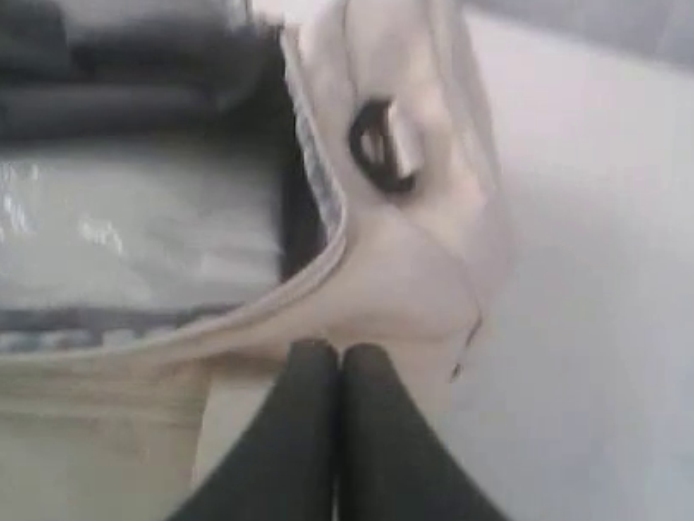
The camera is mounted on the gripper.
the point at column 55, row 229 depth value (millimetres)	478
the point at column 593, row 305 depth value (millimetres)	581
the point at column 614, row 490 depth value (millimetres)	497
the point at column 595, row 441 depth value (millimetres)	516
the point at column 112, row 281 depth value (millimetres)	457
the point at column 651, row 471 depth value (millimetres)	506
